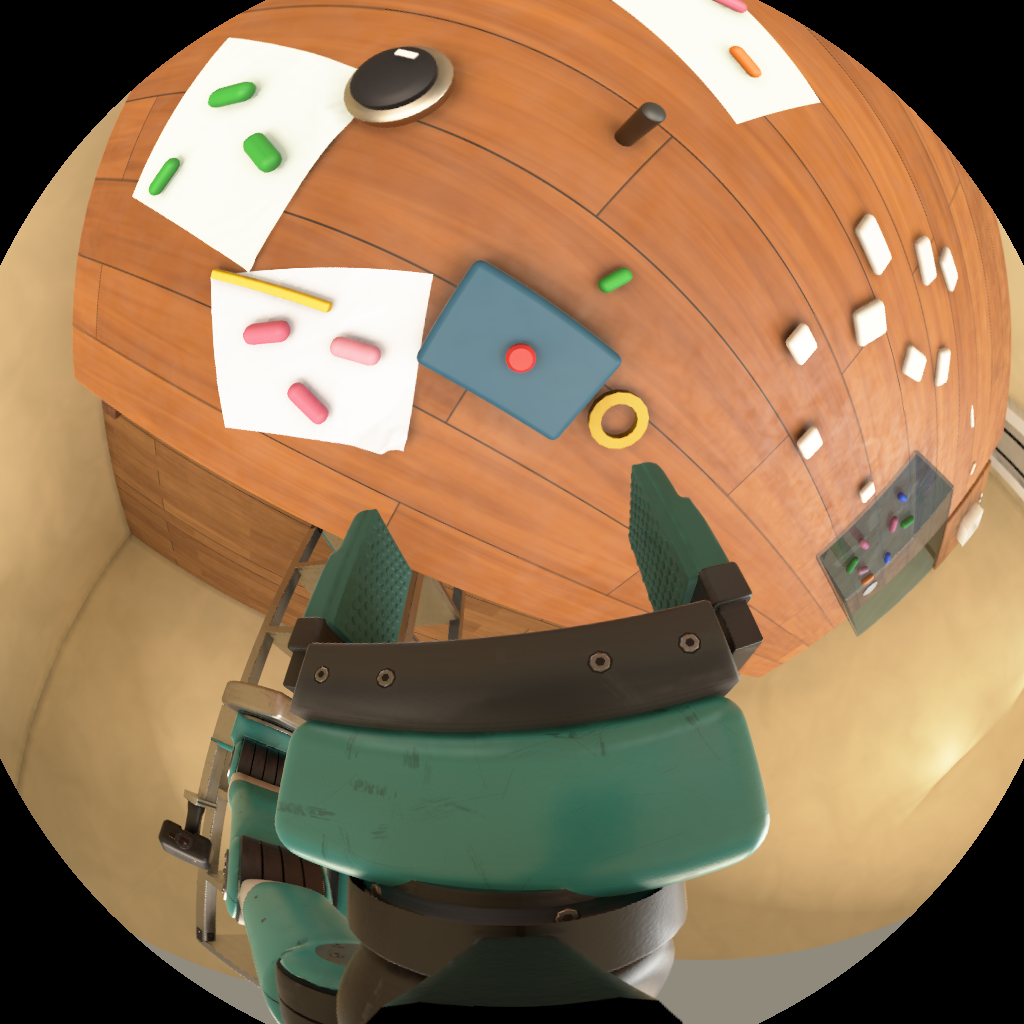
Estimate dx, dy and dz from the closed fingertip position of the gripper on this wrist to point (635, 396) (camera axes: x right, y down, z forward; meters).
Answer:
(0.129, -0.124, 0.194)

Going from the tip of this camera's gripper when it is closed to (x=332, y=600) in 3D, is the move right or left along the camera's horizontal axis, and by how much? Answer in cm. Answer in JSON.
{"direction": "left", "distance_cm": 5.3}

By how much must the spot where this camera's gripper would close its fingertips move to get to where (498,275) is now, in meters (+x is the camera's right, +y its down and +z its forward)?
(-0.009, -0.196, 0.099)

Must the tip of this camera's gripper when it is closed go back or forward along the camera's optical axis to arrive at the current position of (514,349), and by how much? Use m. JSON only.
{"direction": "forward", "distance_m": 0.134}

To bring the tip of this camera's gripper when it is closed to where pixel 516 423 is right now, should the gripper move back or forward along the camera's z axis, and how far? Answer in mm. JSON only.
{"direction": "forward", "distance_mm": 226}

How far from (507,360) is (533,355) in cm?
2.3

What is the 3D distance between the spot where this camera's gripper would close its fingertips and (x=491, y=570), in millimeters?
389

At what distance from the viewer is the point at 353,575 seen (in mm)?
100

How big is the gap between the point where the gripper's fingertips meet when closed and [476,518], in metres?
0.315

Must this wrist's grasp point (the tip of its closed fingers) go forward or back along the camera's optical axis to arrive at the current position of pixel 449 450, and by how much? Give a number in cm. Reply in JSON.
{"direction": "forward", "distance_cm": 24.5}

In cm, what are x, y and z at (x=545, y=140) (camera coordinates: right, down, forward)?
(2.9, -31.9, 16.8)

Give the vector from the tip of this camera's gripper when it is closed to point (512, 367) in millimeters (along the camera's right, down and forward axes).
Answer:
(2, -128, 144)

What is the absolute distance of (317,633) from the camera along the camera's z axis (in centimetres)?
8.1

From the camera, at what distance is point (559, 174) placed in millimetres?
191

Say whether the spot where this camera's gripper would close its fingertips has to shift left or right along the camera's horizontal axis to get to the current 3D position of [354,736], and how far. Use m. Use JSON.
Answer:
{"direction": "left", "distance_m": 0.030}

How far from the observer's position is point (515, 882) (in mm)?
29

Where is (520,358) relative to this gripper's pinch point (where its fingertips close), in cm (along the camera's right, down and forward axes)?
(0.9, -13.5, 13.8)

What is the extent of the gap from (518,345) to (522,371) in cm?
2.4

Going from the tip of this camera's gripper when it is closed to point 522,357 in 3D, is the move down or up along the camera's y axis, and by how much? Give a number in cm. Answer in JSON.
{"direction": "up", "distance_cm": 13.5}

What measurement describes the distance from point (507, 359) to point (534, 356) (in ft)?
0.076
